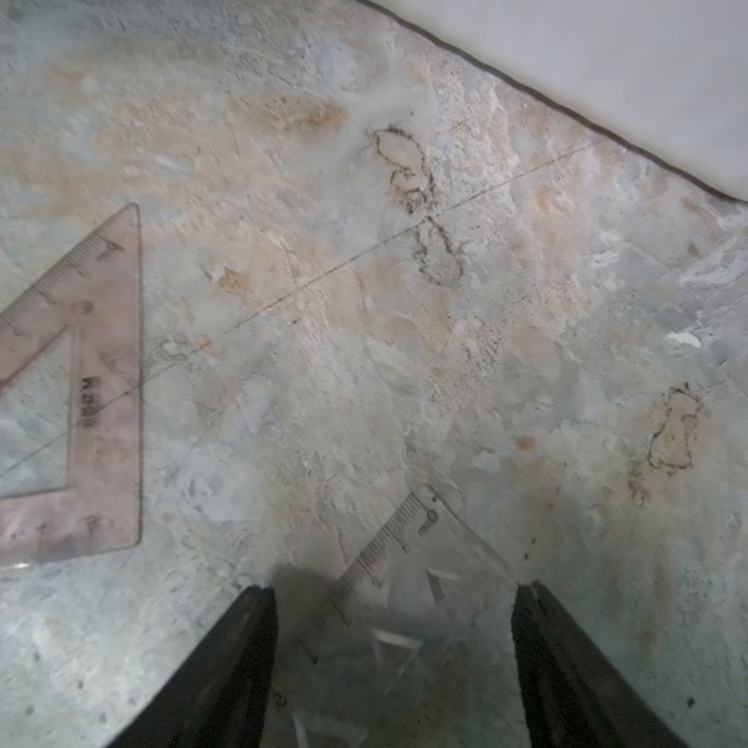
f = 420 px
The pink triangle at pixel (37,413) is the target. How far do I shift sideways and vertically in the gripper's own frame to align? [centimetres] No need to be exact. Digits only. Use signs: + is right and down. (-8, -3)
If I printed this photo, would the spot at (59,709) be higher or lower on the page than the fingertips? lower
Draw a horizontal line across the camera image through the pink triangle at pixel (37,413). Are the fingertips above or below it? below
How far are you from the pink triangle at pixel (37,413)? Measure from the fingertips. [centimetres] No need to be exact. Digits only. 9
